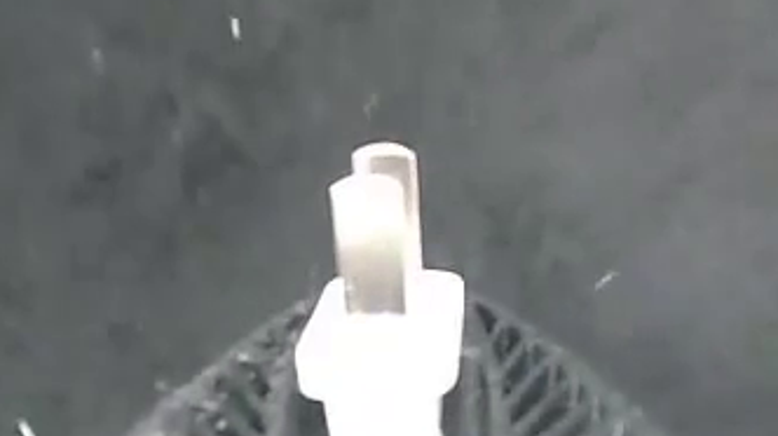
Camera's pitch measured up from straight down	4 deg
